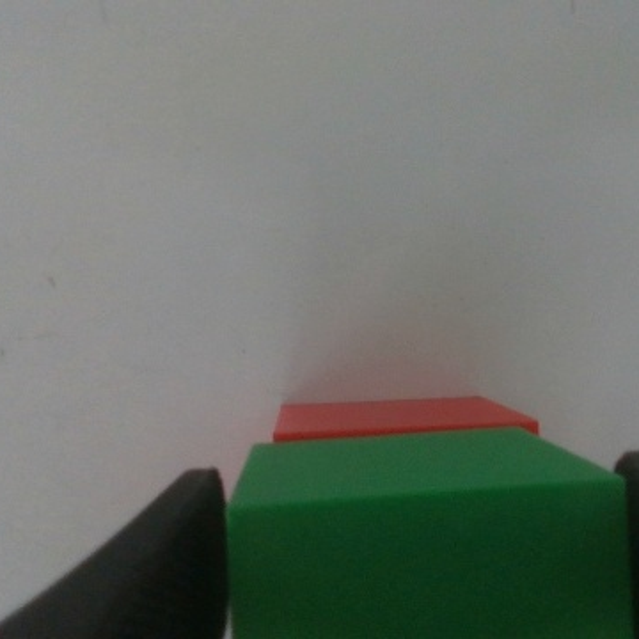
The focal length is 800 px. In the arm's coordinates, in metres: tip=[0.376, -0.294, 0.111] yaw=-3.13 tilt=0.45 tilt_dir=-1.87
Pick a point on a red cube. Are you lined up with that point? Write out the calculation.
Red cube: pixel (403, 421)
Spot straight below the gripper: (436, 516)
Offset right in the image ≈ 0.003 m
Offset up in the image ≈ 0.009 m
Image right, in the arm's axes = (cos(yaw), sin(yaw)) = (cos(-3.13), sin(-3.13)) = (-1.000, -0.012)
Image up, in the arm's axes = (-sin(yaw), cos(yaw)) = (0.012, -1.000)
Move = offset right * image right + offset up * image up = 0.003 * (-1.000, -0.012) + 0.009 * (0.012, -1.000) = (-0.003, -0.009) m
New position = tip + move = (0.376, -0.294) + (-0.003, -0.009) = (0.373, -0.303) m
Length of the move = sqrt((-0.003)^2 + (-0.009)^2) = 0.009 m
Lined up (within 0.02 m)? 0.009 < 0.02, so yes
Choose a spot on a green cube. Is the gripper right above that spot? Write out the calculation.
Green cube: pixel (426, 544)
Spot straight below the gripper: (436, 516)
Offset right in the image ≈ -0.004 m
Offset up in the image ≈ -0.001 m
Image right, in the arm's axes = (cos(yaw), sin(yaw)) = (cos(-3.13), sin(-3.13)) = (-1.000, -0.012)
Image up, in the arm's axes = (-sin(yaw), cos(yaw)) = (0.012, -1.000)
Move = offset right * image right + offset up * image up = -0.004 * (-1.000, -0.012) + (-0.001) * (0.012, -1.000) = (0.004, 0.001) m
New position = tip + move = (0.376, -0.294) + (0.004, 0.001) = (0.380, -0.293) m
Length of the move = sqrt(0.004^2 + 0.001^2) = 0.004 m
Lined up (within 0.02 m)? 0.004 < 0.02, so yes
